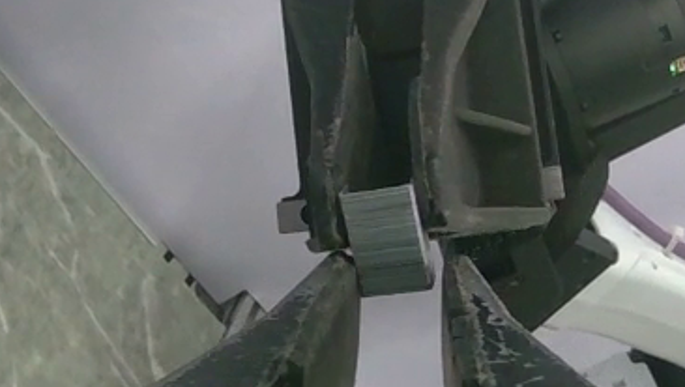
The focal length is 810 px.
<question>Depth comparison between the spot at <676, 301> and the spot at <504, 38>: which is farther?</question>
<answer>spot at <676, 301></answer>
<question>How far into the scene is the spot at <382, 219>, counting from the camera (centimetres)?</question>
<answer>13.5</answer>
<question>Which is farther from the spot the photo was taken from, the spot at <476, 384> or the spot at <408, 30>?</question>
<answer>spot at <408, 30></answer>
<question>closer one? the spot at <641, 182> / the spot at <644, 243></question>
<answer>spot at <644, 243></answer>
